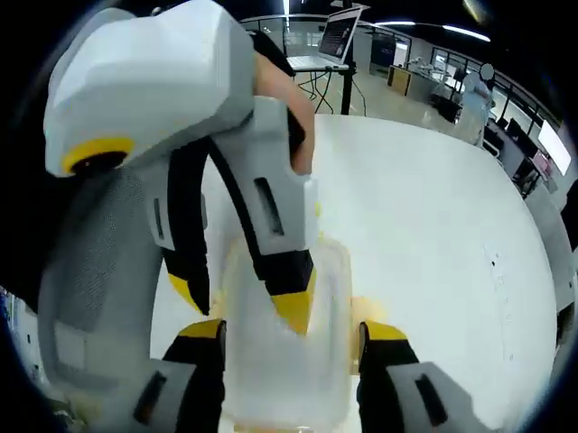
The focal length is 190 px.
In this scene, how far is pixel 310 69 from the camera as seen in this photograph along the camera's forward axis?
0.411 metres

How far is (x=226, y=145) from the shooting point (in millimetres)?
69

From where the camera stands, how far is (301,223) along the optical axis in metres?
0.077

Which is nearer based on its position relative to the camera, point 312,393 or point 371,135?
point 312,393

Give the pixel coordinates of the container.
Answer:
(289, 369)

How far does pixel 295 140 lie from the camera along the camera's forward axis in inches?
3.21

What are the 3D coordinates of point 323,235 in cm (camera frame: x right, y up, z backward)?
(4.5, -0.6, -25.6)

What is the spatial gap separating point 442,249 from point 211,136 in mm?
330

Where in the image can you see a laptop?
(339,36)

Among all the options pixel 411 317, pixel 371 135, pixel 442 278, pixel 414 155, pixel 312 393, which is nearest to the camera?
pixel 312 393

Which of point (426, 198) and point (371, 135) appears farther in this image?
point (371, 135)

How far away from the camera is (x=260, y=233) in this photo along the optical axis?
0.081 meters

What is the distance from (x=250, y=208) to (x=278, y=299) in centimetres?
5.1

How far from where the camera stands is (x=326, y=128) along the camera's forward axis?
0.426 m

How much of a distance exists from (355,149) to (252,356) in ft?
1.370

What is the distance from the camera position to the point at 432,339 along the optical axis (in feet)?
0.540

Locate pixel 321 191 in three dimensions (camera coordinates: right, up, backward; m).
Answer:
(0.050, 0.064, -0.302)

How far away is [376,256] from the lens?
0.236 m

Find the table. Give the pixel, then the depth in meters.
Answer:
[433,207], 0.278 meters

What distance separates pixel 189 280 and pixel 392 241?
0.255 metres
